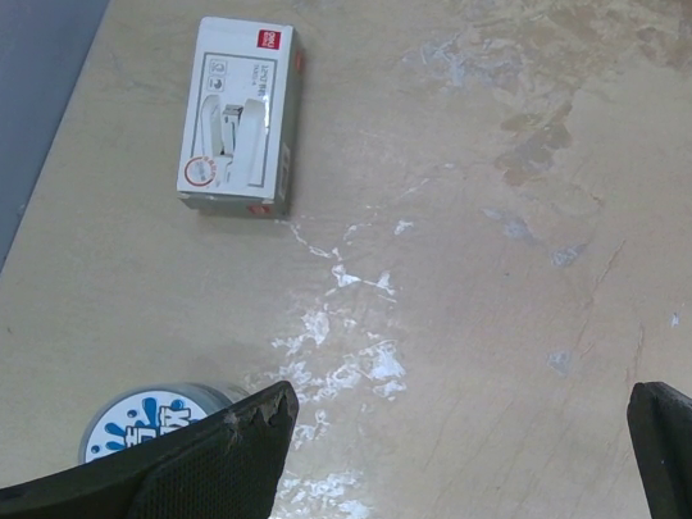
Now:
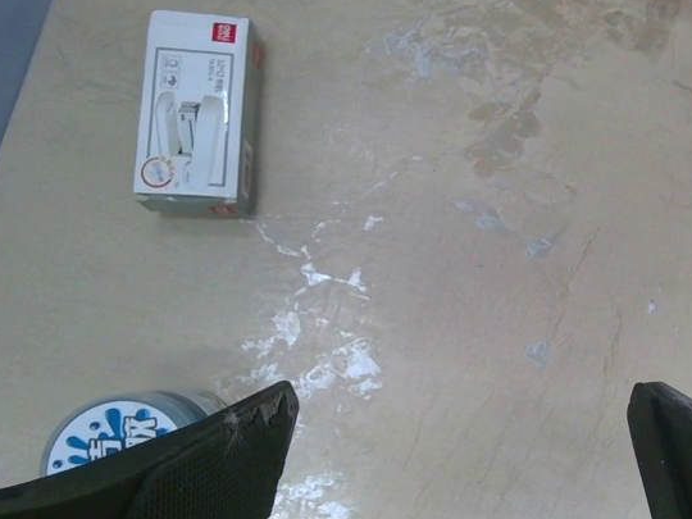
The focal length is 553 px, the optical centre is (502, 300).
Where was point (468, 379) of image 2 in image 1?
[491, 385]
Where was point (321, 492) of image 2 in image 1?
[342, 490]
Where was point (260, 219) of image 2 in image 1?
[295, 220]
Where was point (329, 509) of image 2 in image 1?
[350, 507]
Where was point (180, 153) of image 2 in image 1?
[222, 153]
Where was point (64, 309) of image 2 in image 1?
[105, 300]
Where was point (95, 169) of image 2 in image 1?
[140, 167]
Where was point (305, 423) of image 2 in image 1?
[330, 421]
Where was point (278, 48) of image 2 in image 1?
[319, 55]
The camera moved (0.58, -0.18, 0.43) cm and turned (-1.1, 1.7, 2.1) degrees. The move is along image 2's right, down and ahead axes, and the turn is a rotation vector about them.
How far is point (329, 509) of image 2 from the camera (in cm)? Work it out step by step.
Match in image 1: (350, 507)
Lens distortion: small
Without the rotation = (350, 507) rotated by (1.1, -1.7, -2.1) degrees = (341, 502)
Disparity in x = 341 - 329 = 12 px
Pixels from centre = 341 - 502 = -161 px
Depth = (focal length · move right - pixels from centre · move ahead) / disparity = (553 · 0.58 - (-161) · 0.43) / 12 = (320.74 - (-69.23)) / 12 = 389.97 / 12 = 32.5 cm
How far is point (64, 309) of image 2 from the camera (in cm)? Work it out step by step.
Match in image 1: (105, 300)
Lens distortion: small
Without the rotation = (105, 300) rotated by (1.1, -1.7, -2.1) degrees = (80, 304)
Disparity in x = 80 - 64 = 16 px
Pixels from centre = 80 - 502 = -422 px
Depth = (focal length · move right - pixels from centre · move ahead) / disparity = (553 · 0.58 - (-422) · 0.43) / 16 = (320.74 - (-181.46)) / 16 = 502.2 / 16 = 31.4 cm
